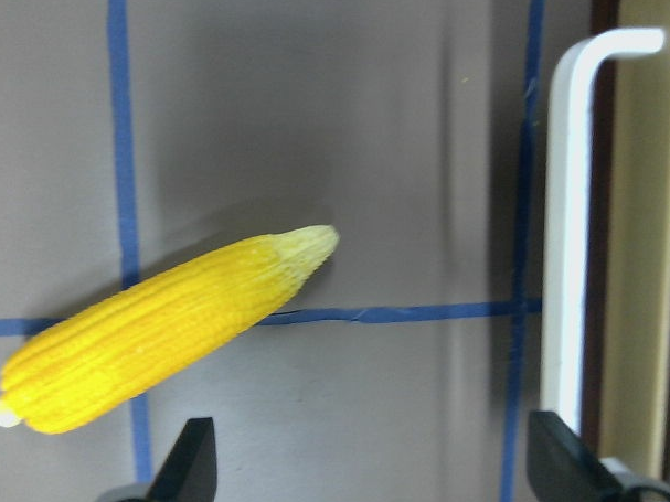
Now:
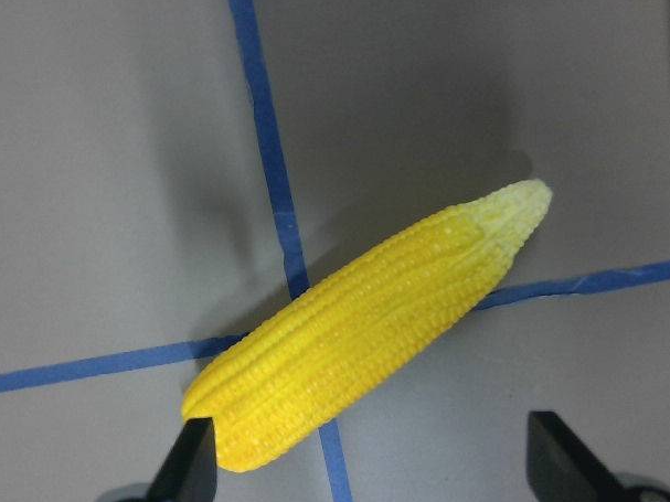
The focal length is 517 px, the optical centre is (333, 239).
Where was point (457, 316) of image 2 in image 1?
[251, 319]
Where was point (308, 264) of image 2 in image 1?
[142, 265]
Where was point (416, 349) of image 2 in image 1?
[215, 340]
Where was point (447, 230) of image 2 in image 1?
[253, 251]
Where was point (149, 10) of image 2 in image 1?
[39, 33]
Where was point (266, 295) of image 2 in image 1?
[100, 287]
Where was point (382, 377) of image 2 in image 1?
[184, 361]
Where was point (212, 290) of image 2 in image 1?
[51, 276]
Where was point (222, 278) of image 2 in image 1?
[62, 267]
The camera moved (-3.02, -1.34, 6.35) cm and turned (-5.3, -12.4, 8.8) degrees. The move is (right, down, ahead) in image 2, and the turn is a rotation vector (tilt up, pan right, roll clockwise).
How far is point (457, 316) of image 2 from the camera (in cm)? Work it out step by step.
Same point in image 1: (251, 319)
Lens distortion: small
Without the rotation = (251, 319) rotated by (5.3, 12.4, -8.8) degrees = (373, 273)
Shift in x = 373 − 457 = -84 px
Pixels from centre = 373 − 333 = 40 px
Depth = (focal length × move right − pixels from centre × move ahead) ÷ shift = (517 × (-3.02) − 40 × 6.35) ÷ (-84) = (-1561.34 − 254) ÷ (-84) = -1815.34 ÷ (-84) = 21.6 cm
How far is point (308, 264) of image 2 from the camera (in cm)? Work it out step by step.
Same point in image 1: (142, 265)
Lens distortion: small
Without the rotation = (142, 265) rotated by (5.3, 12.4, -8.8) degrees = (264, 236)
Shift in x = 264 − 308 = -44 px
Pixels from centre = 264 − 333 = -69 px
Depth = (focal length × move right − pixels from centre × move ahead) ÷ shift = (517 × (-3.02) − (-69) × 6.35) ÷ (-44) = (-1561.34 − (-438.15)) ÷ (-44) = -1123.19 ÷ (-44) = 25.5 cm
